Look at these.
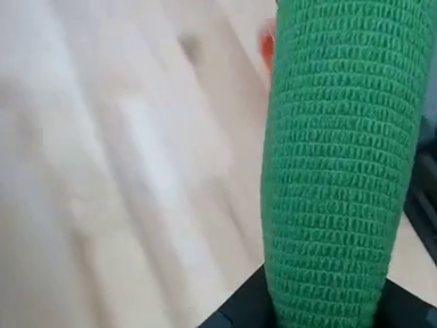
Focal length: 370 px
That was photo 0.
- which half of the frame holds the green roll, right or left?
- Right
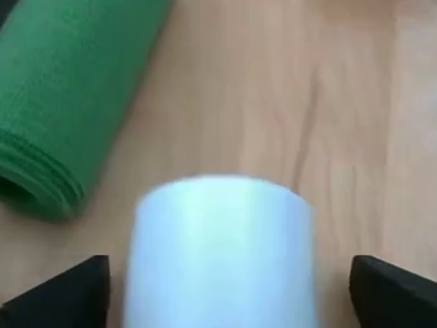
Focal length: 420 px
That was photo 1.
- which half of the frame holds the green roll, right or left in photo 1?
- Left
